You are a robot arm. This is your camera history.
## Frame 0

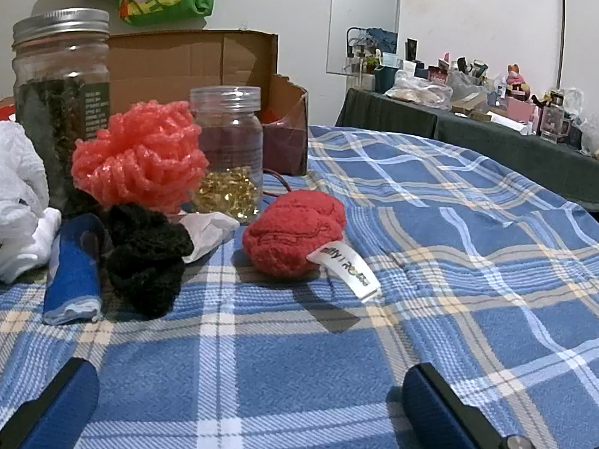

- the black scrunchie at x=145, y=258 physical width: 2.8 centimeters
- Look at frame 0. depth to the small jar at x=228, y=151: 19.7 centimeters
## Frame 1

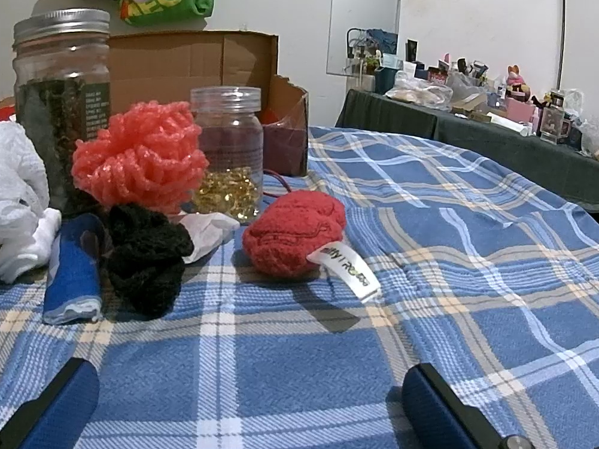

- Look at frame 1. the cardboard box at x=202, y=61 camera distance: 46.9 centimeters
